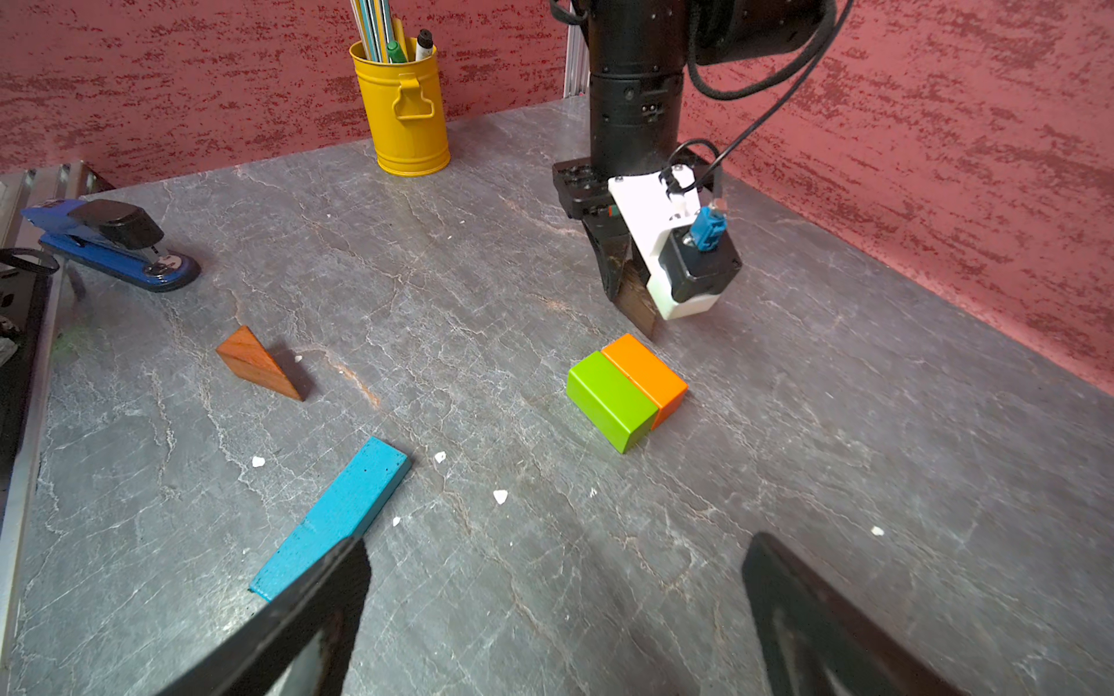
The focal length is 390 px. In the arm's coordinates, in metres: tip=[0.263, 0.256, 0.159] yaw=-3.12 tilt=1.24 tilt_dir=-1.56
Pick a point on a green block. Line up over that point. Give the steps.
Green block: pixel (612, 402)
Going straight down, the gripper lands at: (540, 663)
Offset right in the image ~ 0.045 m
Offset up in the image ~ 0.128 m
Image right, in the arm's axes = (cos(yaw), sin(yaw)) = (cos(-3.12), sin(-3.12)) = (-1.000, -0.022)
Image up, in the arm's axes = (-sin(yaw), cos(yaw)) = (0.022, -1.000)
Move = offset right * image right + offset up * image up = 0.045 * (-1.000, -0.022) + 0.128 * (0.022, -1.000) = (-0.042, -0.129) m
Target = tip + move = (0.263, 0.256) + (-0.042, -0.129) = (0.221, 0.127) m
Length of the move = sqrt((-0.042)**2 + (-0.129)**2) = 0.136 m
Lined up before moving (within 0.02 m)? 0.136 >= 0.02, so no
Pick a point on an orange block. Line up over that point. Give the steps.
Orange block: pixel (659, 383)
Going straight down, the gripper lands at: (540, 663)
Offset right in the image ~ 0.079 m
Offset up in the image ~ 0.144 m
Image right, in the arm's axes = (cos(yaw), sin(yaw)) = (cos(-3.12), sin(-3.12)) = (-1.000, -0.022)
Image up, in the arm's axes = (-sin(yaw), cos(yaw)) = (0.022, -1.000)
Move = offset right * image right + offset up * image up = 0.079 * (-1.000, -0.022) + 0.144 * (0.022, -1.000) = (-0.076, -0.146) m
Target = tip + move = (0.263, 0.256) + (-0.076, -0.146) = (0.187, 0.110) m
Length of the move = sqrt((-0.076)**2 + (-0.146)**2) = 0.165 m
Lined up before moving (within 0.02 m)? 0.165 >= 0.02, so no
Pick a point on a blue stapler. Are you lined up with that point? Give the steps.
Blue stapler: pixel (102, 233)
Going straight down, the gripper lands at: (540, 663)
Offset right in the image ~ -0.359 m
Offset up in the image ~ 0.243 m
Image right, in the arm's axes = (cos(yaw), sin(yaw)) = (cos(-3.12), sin(-3.12)) = (-1.000, -0.022)
Image up, in the arm's axes = (-sin(yaw), cos(yaw)) = (0.022, -1.000)
Move = offset right * image right + offset up * image up = -0.359 * (-1.000, -0.022) + 0.243 * (0.022, -1.000) = (0.364, -0.235) m
Target = tip + move = (0.263, 0.256) + (0.364, -0.235) = (0.627, 0.021) m
Length of the move = sqrt(0.364**2 + (-0.235)**2) = 0.433 m
Lined up (within 0.02 m)? 0.433 >= 0.02, so no
